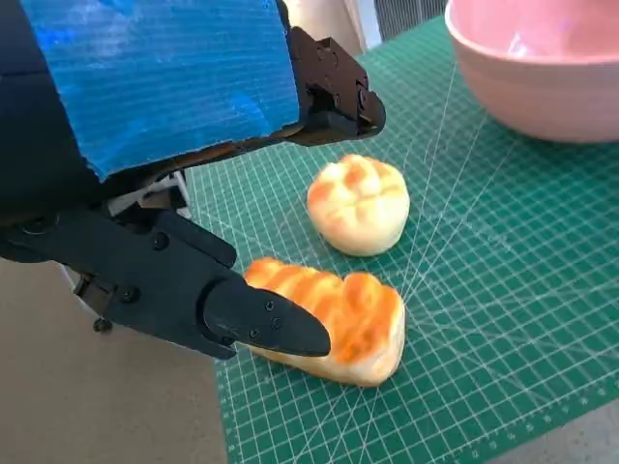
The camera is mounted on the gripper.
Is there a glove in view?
no
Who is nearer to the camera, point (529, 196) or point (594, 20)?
point (529, 196)
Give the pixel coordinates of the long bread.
(334, 319)
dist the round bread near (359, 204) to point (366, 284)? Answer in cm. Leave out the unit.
7.0
